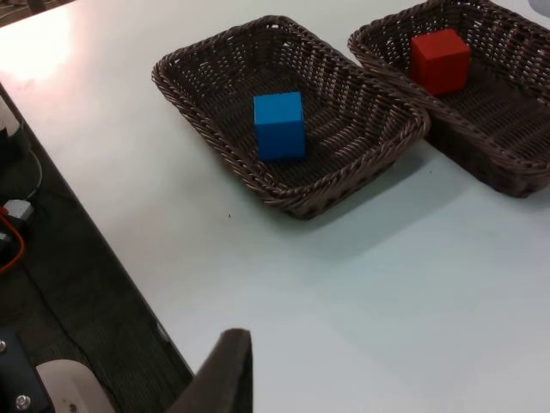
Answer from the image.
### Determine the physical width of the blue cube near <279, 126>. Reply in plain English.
The width across the blue cube near <279, 126> works out to 5.1 centimeters.

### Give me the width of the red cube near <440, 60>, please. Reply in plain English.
The width of the red cube near <440, 60> is 6.2 centimeters.

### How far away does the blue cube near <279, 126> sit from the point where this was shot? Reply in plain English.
Along the camera's viewing axis, the blue cube near <279, 126> is 52.8 centimeters out.

